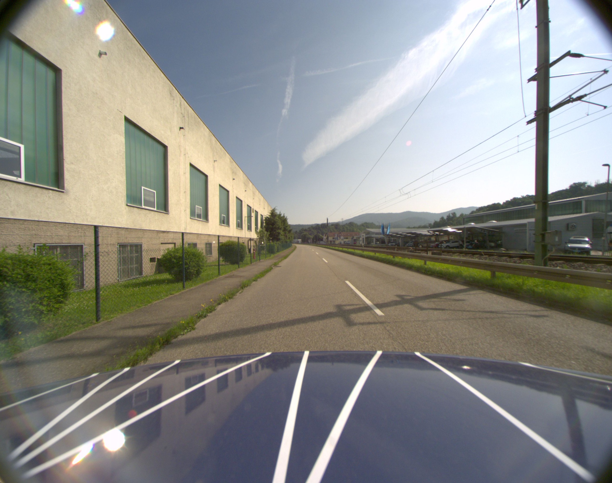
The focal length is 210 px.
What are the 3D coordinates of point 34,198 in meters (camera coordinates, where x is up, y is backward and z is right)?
(1.33, -6.26, -7.94)

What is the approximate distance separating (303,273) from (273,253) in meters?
16.8

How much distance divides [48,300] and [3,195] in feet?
15.0

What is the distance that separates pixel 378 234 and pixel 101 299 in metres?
71.0

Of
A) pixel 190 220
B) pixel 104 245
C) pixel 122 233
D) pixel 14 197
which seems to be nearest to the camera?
pixel 14 197

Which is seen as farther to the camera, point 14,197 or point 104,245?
point 104,245

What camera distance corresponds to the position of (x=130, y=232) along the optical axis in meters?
9.70

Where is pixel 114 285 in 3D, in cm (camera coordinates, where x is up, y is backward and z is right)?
(-173, -884, -793)

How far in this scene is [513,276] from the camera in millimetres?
6060

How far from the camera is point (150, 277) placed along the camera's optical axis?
427 inches

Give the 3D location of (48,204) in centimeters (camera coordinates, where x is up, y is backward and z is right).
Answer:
(121, -660, -795)

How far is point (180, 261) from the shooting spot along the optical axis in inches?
313

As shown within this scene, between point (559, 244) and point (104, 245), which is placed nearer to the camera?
point (559, 244)

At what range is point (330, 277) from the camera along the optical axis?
9853mm

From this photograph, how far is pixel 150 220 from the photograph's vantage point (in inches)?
438

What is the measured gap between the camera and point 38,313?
3.49m

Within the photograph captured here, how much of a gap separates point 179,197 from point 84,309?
9750 mm

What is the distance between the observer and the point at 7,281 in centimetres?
325

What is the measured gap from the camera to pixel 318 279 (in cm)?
954

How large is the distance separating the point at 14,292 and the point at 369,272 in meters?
11.2

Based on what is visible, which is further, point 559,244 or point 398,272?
point 398,272

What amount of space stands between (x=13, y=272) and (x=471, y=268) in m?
11.3

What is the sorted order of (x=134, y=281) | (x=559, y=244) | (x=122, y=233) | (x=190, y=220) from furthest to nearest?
(x=190, y=220) > (x=134, y=281) > (x=122, y=233) > (x=559, y=244)
